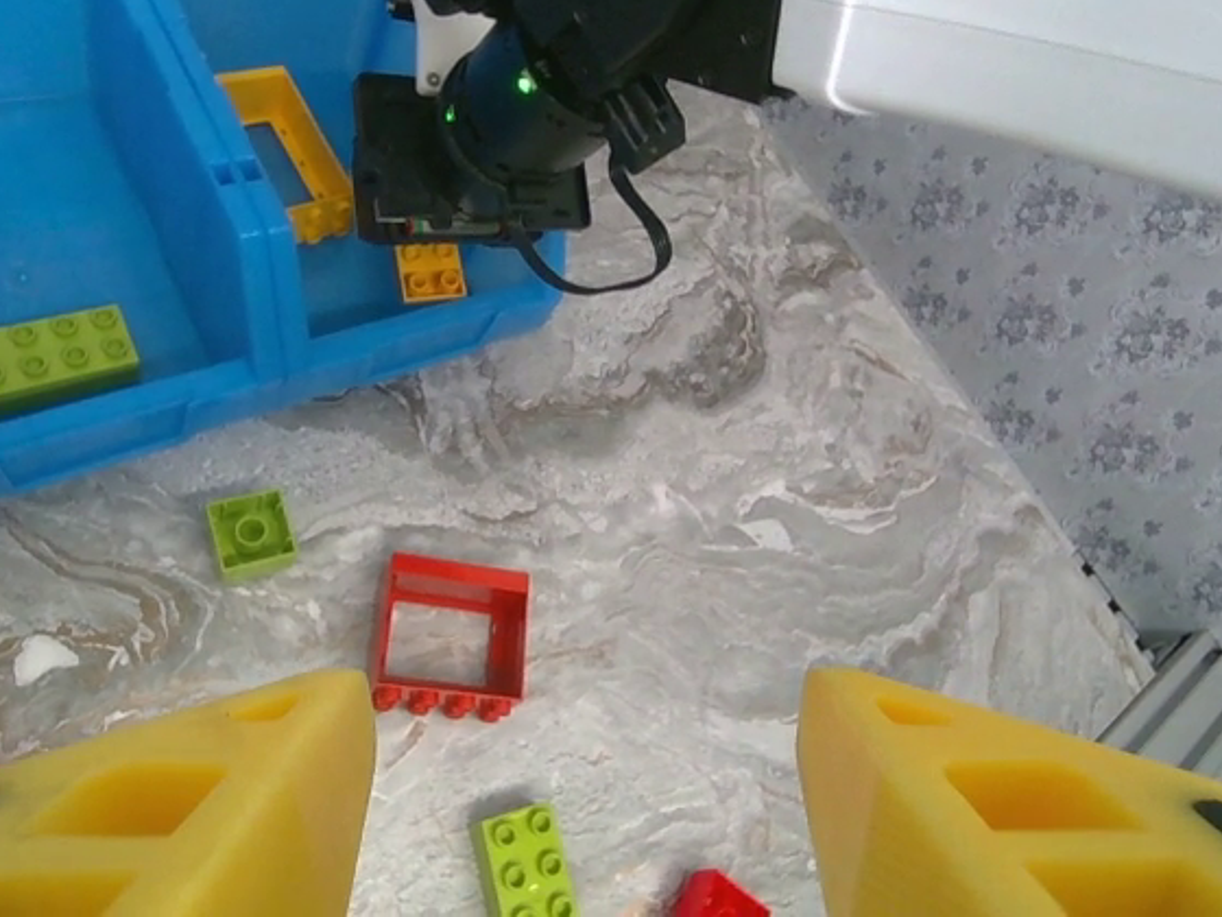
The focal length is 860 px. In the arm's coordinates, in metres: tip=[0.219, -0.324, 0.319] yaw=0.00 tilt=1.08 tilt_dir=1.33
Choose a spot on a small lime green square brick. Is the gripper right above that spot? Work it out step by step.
Small lime green square brick: at (526, 883)
Where the gripper would land: (273, 889)
Gap right in the picture ≈ 0.095 m
Gap up in the picture ≈ 0.003 m
Picture right, in the arm's axes = (cos(yaw), sin(yaw)) = (cos(0.00), sin(0.00)) = (1.000, 0.000)
Picture up, in the arm's axes = (-sin(yaw), cos(yaw)) = (0.000, 1.000)
Move = gap right × picture right + gap up × picture up = 0.095 × (1.000, 0.000) + 0.003 × (0.000, 1.000) = (0.095, 0.003) m
Goal = tip + move = (0.219, -0.324) + (0.095, 0.003) = (0.314, -0.321) m
Distance to move = √(0.095² + 0.003²) = 0.095 m
Lined up (within 0.02 m)? 0.095 ≥ 0.02, so no
